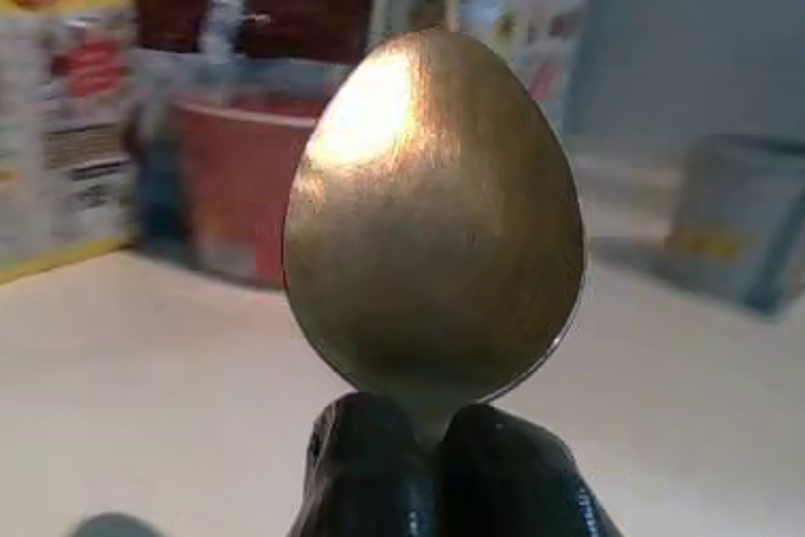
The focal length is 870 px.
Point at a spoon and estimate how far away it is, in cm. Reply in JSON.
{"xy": [435, 233], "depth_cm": 12.0}
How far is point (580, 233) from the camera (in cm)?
12.1
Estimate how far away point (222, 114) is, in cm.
37.6
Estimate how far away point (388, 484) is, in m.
0.08
